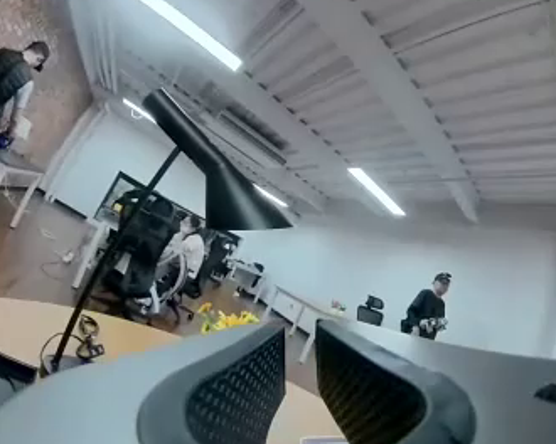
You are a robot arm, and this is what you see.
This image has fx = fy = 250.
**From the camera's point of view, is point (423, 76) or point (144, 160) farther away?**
point (144, 160)

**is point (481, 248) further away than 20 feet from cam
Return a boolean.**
false

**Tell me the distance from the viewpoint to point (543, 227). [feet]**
7.6

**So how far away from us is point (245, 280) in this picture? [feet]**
19.3

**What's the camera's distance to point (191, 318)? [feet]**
10.2

